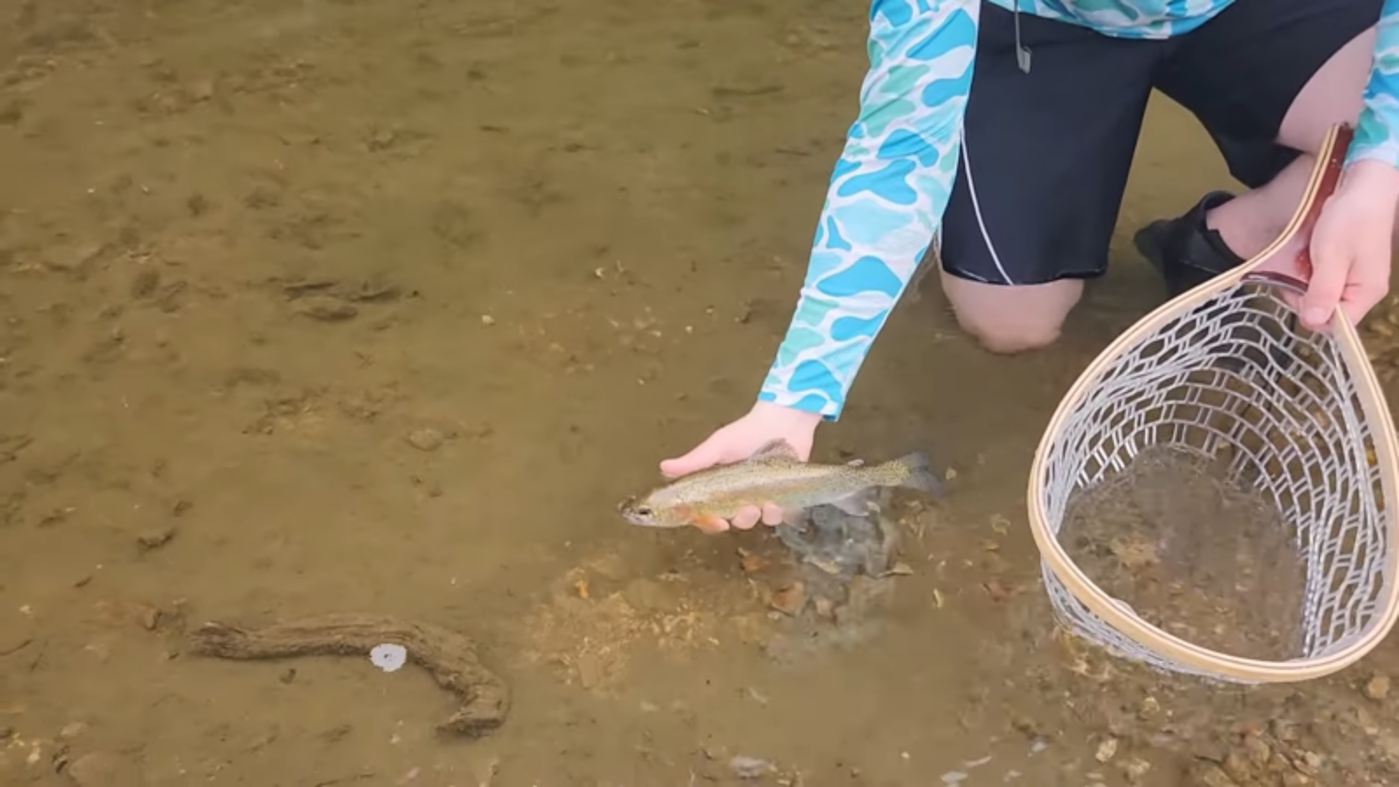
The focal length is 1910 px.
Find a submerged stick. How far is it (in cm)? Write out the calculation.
Position in the image: (364, 639)
Endpoints: (203, 625), (508, 688)
Span in pixels = sqrt((508 - 203)^2 + (688 - 625)^2) = 311 px
True span ≈ 25.2 cm
Depth = focal length * true span / span in pixels = 1910 * 25.2 / 311 = 154.8 cm
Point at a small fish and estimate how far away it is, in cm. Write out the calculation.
Position in the image: (773, 487)
Endpoints: (619, 508), (931, 473)
Span in pixels = sqrt((931 - 619)^2 + (508 - 473)^2) = 314 px
True span ≈ 24.2 cm
Depth = focal length * true span / span in pixels = 1910 * 24.2 / 314 = 147.2 cm
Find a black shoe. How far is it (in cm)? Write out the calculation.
Position in the image: (1188, 247)
Endpoints: (1153, 264), (1233, 196)
Span in pixels = sqrt((1233 - 1153)^2 + (264 - 196)^2) = 105 px
True span ≈ 9.9 cm
Depth = focal length * true span / span in pixels = 1910 * 9.9 / 105 = 180.1 cm
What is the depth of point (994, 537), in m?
1.635
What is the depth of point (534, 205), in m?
1.986
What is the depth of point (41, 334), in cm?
181.3
